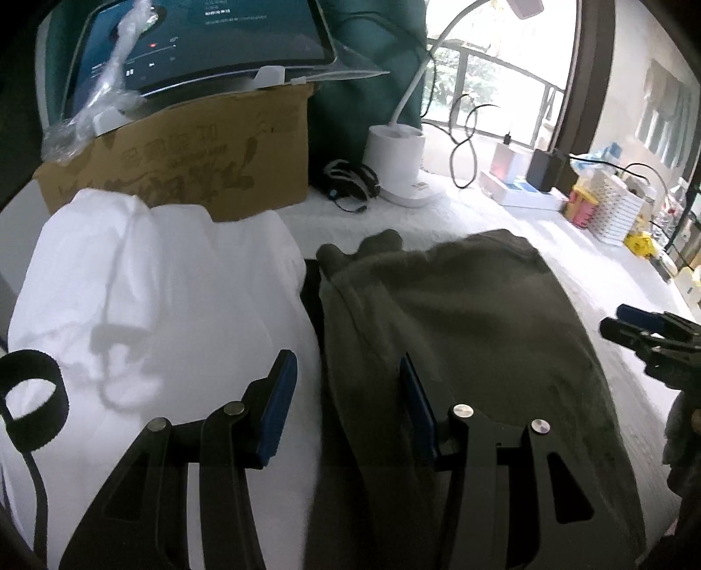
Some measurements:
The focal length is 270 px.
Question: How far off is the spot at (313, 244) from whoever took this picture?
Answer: 22.5 cm.

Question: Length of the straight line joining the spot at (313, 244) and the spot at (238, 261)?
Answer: 8.3 cm.

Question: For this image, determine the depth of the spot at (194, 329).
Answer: 12.9 cm.

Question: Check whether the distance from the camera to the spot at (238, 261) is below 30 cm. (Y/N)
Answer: Y.

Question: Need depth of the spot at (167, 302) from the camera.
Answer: 12.8 cm.

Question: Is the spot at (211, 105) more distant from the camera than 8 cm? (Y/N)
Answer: Y.

